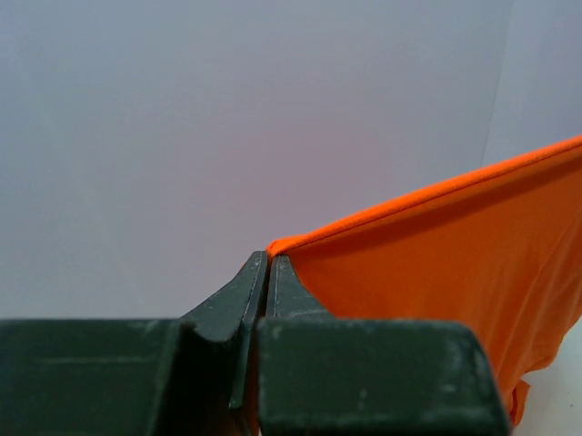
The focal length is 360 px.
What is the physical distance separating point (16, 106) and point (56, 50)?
0.081 m

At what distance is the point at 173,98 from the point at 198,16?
0.356 ft

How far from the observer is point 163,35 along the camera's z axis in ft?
1.466

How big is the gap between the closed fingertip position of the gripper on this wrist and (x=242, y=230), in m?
0.487

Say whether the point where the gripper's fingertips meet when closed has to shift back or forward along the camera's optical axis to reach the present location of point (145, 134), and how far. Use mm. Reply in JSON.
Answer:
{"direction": "forward", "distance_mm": 340}

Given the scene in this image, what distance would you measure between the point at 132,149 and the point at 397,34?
0.470 m

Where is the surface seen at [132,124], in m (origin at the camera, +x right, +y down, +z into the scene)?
(-0.203, -0.129, 0.475)

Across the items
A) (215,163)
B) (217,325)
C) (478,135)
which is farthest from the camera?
(478,135)

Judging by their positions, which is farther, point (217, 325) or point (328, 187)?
point (328, 187)

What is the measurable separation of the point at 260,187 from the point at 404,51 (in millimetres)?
348

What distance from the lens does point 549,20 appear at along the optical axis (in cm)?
64.7

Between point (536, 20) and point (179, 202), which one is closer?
point (179, 202)

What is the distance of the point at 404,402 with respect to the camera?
0.028m

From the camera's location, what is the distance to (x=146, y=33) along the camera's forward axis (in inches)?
17.24

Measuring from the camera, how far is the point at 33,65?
40.2 cm

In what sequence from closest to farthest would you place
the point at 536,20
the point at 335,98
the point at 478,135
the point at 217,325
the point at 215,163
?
1. the point at 217,325
2. the point at 215,163
3. the point at 335,98
4. the point at 536,20
5. the point at 478,135

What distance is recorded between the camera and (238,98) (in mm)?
526

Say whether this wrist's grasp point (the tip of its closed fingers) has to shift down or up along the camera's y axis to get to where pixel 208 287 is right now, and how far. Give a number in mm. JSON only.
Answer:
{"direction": "down", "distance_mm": 104}

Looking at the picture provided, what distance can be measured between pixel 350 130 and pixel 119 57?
0.385 m

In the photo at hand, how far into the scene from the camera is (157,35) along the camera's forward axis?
444 millimetres

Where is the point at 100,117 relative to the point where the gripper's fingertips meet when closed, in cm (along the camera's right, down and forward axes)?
(-23.0, -15.0, 30.5)

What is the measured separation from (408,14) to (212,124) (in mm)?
382

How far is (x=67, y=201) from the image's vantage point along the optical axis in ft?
1.574

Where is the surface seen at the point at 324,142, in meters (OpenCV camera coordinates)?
(0.071, -0.140, 0.629)

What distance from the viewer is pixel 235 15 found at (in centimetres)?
47.4

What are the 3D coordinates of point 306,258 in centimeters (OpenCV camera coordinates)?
(0.9, 1.5, 14.7)

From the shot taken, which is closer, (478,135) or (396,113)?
(396,113)
